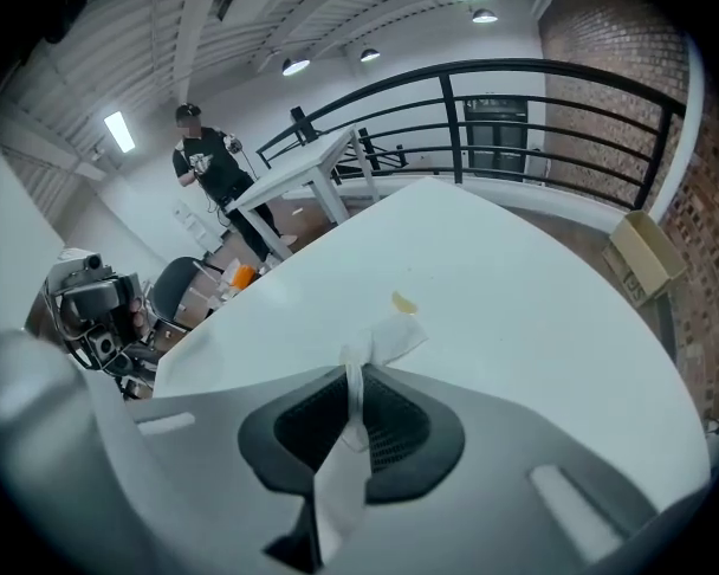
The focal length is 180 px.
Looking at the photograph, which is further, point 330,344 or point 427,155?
point 427,155

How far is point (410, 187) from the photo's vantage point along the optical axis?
0.691 ft

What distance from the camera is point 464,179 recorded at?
116.9 centimetres

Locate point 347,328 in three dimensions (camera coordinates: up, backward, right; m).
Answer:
(-0.032, -0.138, -0.010)

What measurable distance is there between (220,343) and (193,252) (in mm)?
4188

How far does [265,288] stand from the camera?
0.21m

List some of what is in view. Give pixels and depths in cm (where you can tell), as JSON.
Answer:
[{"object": "railing", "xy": [538, 82]}, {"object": "cardboard box", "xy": [646, 254]}, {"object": "crumpled white paper tissue", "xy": [392, 335], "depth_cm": 12.5}, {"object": "person", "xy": [209, 160]}]

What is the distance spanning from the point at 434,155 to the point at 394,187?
3686 millimetres

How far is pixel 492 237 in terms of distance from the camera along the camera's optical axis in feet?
0.43

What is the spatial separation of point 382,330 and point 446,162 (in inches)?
201.54

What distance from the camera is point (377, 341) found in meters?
0.13

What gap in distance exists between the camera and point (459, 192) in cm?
17.4

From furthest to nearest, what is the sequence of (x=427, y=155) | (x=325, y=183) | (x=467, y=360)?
1. (x=427, y=155)
2. (x=325, y=183)
3. (x=467, y=360)

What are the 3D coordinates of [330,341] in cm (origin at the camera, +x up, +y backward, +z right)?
(-4.2, -13.7, -2.3)

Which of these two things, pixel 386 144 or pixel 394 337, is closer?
pixel 394 337

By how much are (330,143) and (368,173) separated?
0.65 meters

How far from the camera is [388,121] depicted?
10.993 feet

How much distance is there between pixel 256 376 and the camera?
0.470 ft
